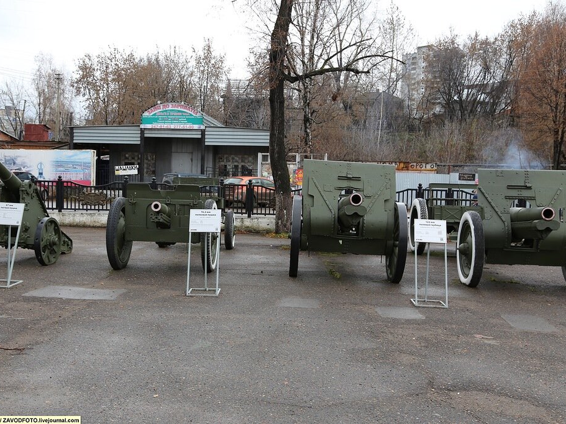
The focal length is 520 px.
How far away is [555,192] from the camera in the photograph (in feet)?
27.7

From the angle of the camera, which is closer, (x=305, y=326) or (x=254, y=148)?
(x=305, y=326)

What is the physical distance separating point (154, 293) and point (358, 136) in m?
38.2

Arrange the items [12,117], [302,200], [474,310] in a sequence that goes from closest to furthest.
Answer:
[474,310] → [302,200] → [12,117]

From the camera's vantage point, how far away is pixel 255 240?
43.9 feet

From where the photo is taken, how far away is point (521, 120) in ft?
125

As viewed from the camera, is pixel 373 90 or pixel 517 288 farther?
pixel 373 90

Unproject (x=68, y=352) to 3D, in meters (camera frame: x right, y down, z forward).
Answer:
(-2.03, 1.33, 4.90)

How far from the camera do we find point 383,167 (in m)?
8.78

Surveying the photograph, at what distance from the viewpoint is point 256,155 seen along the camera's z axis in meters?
30.3

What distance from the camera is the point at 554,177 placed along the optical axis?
8570mm

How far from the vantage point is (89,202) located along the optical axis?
15.6 meters

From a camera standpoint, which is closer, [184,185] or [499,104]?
[184,185]

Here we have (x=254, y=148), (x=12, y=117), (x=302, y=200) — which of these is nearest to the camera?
(x=302, y=200)

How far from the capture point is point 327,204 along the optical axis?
848cm

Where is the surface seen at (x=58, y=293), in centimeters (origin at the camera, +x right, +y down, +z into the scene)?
(-312, 113, 720)

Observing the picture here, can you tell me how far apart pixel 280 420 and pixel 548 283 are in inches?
280

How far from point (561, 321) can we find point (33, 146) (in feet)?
112

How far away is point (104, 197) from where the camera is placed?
15.7 metres

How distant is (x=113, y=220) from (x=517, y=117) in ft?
137

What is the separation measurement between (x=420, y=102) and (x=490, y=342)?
50074 millimetres

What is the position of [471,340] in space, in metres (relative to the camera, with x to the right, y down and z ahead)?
(2.06, 1.40, 5.76)

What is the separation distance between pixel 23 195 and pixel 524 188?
8278mm
